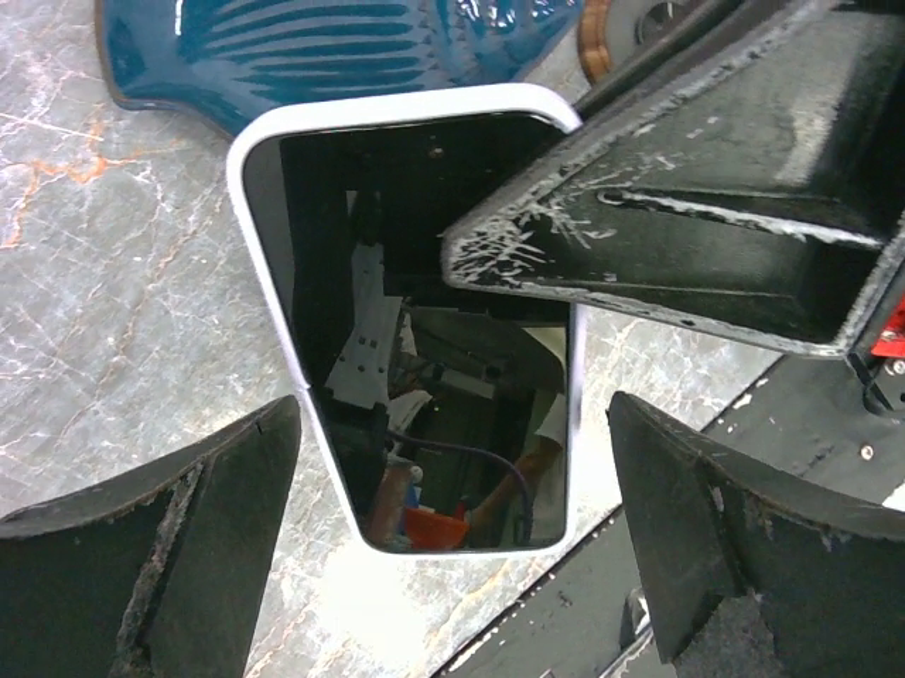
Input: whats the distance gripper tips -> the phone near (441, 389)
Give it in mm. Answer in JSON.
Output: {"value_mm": 7}
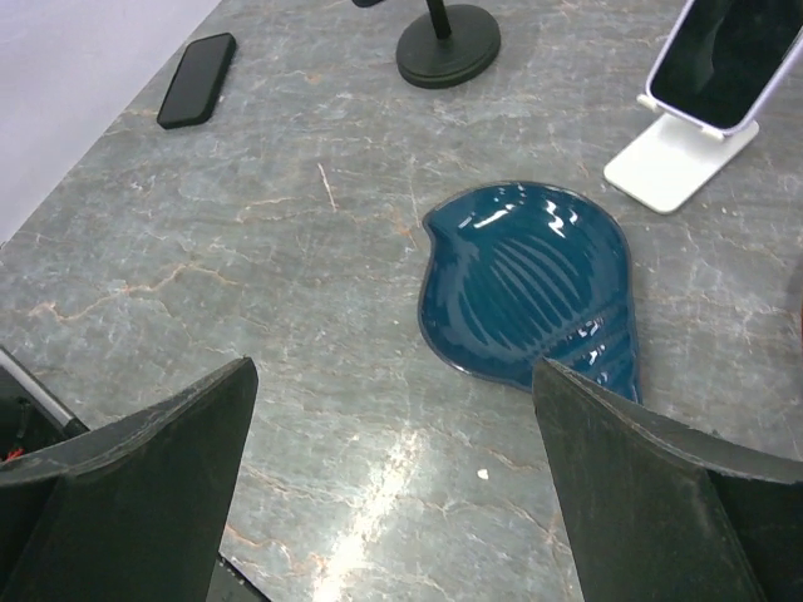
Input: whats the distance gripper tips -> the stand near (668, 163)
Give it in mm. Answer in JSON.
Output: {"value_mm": 347}
